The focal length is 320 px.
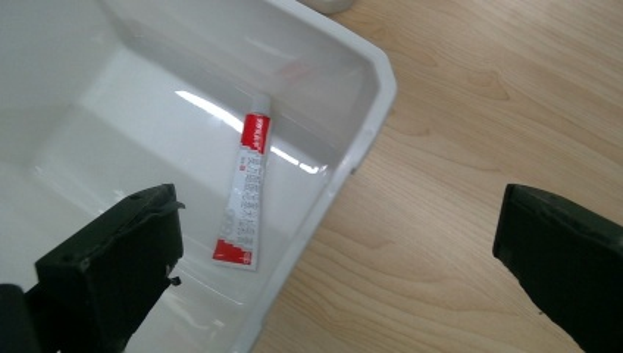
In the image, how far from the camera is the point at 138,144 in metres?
0.263

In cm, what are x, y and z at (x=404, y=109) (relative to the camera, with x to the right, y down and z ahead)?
(7.9, -5.6, 27.0)

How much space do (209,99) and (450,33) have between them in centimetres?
21.9

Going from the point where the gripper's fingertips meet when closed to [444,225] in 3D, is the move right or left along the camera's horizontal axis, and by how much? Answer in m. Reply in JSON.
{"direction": "right", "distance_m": 0.098}

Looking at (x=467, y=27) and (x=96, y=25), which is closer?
(x=96, y=25)

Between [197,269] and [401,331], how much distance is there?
16.3 centimetres

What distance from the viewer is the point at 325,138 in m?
0.262

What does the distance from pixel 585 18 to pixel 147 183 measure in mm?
406

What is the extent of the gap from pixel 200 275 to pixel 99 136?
0.145 meters

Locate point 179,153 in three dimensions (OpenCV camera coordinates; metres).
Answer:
(-0.108, -0.018, 0.262)

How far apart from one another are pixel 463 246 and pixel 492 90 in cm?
13.6

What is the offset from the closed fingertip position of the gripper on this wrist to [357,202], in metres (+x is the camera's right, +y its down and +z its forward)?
(0.029, 0.014, 0.145)

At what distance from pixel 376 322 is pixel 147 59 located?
0.948 ft

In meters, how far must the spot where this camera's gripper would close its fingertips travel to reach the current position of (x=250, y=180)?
0.139

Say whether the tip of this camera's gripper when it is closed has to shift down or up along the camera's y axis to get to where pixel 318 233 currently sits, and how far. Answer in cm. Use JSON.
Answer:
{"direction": "down", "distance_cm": 3.9}

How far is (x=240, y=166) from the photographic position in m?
0.241

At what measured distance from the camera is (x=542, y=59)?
0.912ft

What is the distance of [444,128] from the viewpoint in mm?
267

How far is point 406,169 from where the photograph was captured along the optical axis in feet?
0.859

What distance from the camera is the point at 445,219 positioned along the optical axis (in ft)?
0.837

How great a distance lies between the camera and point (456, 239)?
253 mm

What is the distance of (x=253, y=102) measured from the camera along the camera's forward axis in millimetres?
262

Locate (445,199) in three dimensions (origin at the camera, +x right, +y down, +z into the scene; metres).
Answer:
(0.109, 0.019, 0.258)
